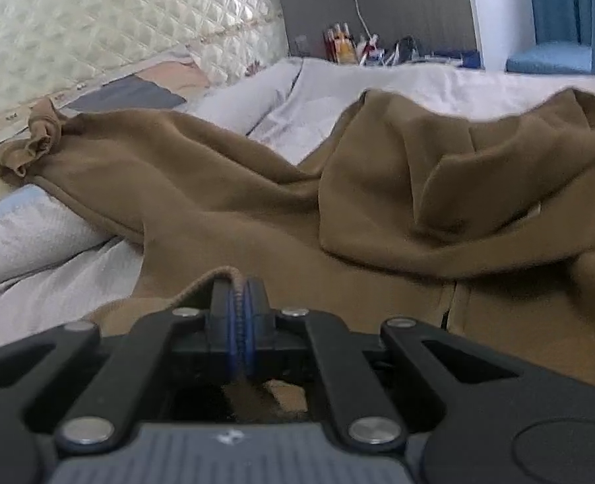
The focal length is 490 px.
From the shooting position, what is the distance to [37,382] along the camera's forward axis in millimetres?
65

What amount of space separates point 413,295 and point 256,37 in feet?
3.662

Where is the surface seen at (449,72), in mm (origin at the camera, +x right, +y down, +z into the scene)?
(310, -326, 904)

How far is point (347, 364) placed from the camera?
8.0 centimetres

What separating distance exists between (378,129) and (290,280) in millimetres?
176

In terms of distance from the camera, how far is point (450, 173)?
352mm

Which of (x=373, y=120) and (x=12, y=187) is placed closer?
(x=373, y=120)

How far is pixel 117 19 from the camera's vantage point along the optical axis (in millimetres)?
952

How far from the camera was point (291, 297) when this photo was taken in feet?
1.260

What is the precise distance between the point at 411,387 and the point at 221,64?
1.237 m

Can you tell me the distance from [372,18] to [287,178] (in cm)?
136.9

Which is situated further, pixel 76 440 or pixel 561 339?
pixel 561 339

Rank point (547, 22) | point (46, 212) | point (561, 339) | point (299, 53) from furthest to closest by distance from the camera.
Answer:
point (547, 22) → point (299, 53) → point (46, 212) → point (561, 339)

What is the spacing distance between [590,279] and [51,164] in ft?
2.006

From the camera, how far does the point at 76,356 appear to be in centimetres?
7.6

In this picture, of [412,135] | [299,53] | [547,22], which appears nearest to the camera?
[412,135]

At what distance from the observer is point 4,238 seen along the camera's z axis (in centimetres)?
50.2

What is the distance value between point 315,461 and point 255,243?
1.255 ft

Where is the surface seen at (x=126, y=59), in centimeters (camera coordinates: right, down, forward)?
(-37.7, -40.5, 99.1)

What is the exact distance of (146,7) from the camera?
99.7 cm

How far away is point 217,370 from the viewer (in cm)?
9.6

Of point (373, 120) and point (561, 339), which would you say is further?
point (373, 120)

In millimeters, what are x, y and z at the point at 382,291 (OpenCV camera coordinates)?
(65, 38, 369)
